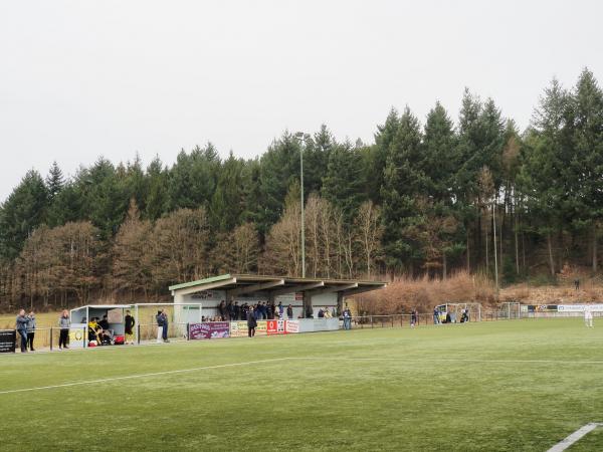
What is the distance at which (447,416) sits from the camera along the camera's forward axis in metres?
8.45

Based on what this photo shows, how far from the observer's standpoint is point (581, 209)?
71.3 meters

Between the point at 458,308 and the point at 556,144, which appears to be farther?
the point at 556,144

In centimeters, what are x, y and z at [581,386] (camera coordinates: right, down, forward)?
(453, 259, 1089)

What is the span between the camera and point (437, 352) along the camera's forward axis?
19703mm

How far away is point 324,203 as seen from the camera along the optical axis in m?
76.9

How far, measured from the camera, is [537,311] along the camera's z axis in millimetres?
62031

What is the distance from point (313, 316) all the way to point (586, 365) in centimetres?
3214

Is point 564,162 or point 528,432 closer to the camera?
point 528,432

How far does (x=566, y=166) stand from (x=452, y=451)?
74164 mm

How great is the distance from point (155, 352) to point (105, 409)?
15227mm

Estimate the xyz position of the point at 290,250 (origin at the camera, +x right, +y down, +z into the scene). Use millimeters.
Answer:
(-1171, 2733, 74750)

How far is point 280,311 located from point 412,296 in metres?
17.9

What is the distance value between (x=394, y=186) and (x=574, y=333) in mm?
50611

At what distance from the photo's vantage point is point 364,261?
7594cm

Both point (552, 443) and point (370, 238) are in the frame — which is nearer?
point (552, 443)

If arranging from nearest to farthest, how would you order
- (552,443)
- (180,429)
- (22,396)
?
(552,443)
(180,429)
(22,396)

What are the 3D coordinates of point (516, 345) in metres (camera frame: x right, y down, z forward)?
(6.93, 3.85, 21.75)

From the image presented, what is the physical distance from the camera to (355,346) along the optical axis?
24484mm

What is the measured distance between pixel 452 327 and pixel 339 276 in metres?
34.3

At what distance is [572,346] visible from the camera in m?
20.5

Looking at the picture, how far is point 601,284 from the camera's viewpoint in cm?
6781

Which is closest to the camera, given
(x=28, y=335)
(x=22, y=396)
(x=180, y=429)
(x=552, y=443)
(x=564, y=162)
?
(x=552, y=443)
